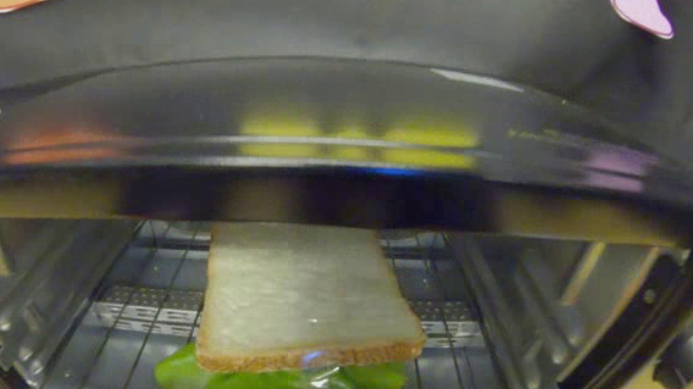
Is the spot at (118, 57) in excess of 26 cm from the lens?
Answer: Yes
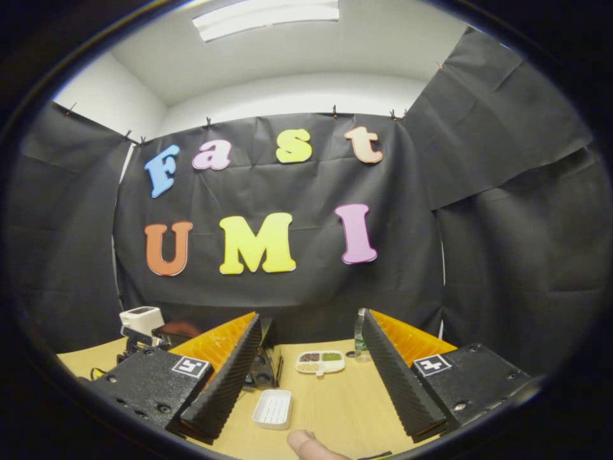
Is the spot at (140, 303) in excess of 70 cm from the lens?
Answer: Yes
